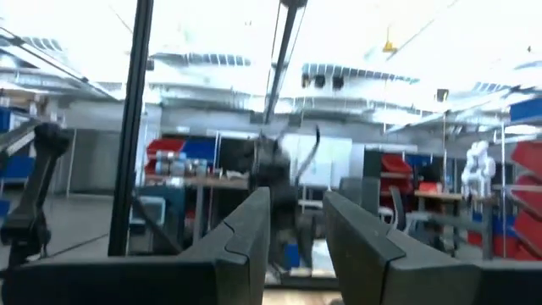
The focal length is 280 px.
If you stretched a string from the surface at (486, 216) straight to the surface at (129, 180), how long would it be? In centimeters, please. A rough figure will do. 350 centimeters
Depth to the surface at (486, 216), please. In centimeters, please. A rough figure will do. 291 centimeters
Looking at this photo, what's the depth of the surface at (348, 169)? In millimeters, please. 4751 millimeters
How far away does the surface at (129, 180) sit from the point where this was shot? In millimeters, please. 724 millimeters
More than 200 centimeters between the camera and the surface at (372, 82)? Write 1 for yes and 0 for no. 1
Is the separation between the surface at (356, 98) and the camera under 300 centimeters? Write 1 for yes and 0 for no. 0
